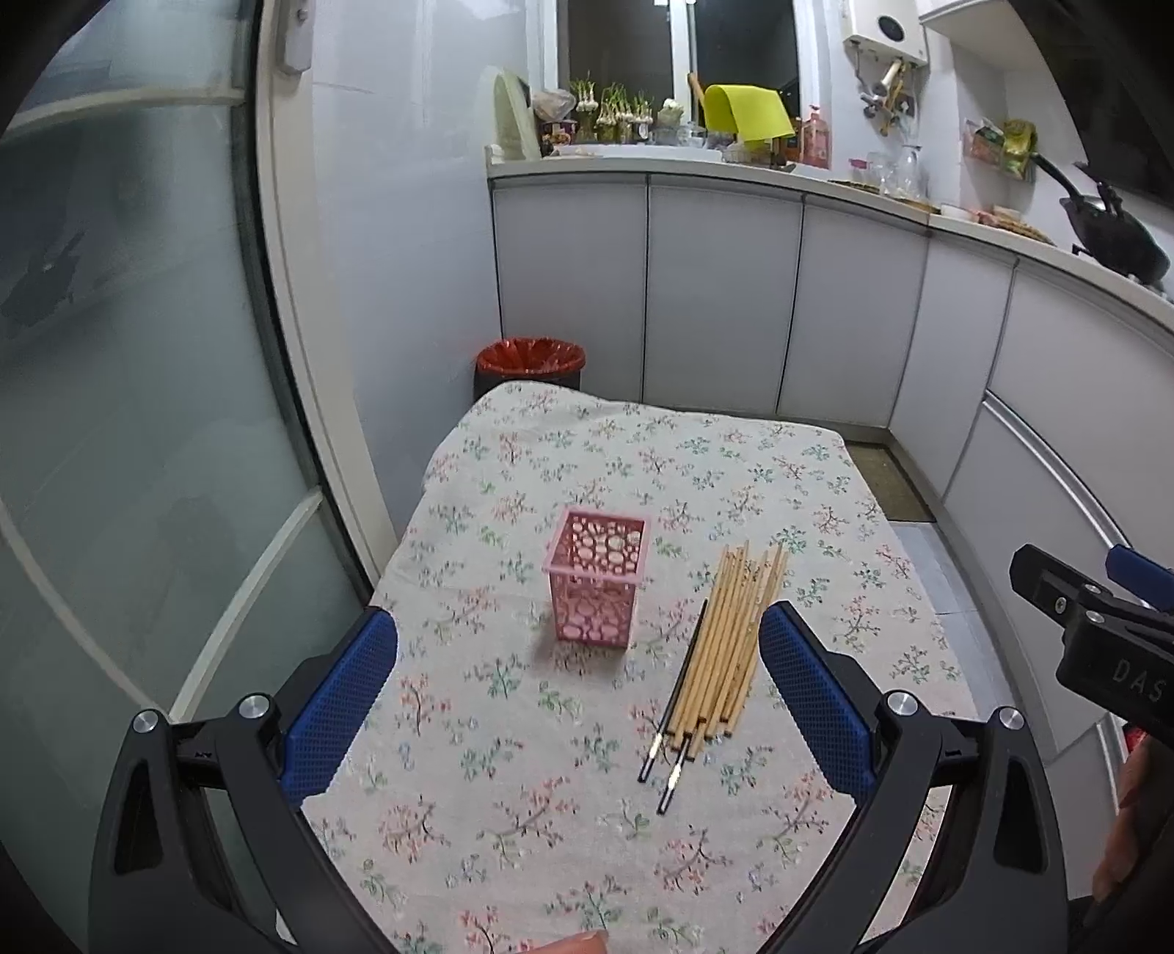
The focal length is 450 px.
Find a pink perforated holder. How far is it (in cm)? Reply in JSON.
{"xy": [597, 582], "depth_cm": 34.0}
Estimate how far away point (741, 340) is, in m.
1.110
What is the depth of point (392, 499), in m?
0.727
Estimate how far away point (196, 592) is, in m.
0.226
